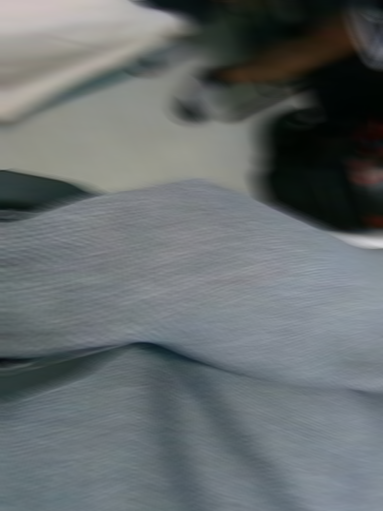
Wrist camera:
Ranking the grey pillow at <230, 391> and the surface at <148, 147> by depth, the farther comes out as the surface at <148, 147>.
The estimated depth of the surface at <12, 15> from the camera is 48.0 cm.
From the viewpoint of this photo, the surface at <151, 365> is 10.8 cm away.
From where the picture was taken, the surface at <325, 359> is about 11.8 cm away.
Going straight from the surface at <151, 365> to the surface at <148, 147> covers 86.9 cm.
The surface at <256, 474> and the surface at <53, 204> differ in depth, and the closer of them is the surface at <53, 204>.
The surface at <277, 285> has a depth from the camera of 10.1 cm.
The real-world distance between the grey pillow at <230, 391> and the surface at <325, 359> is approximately 3.2 cm.
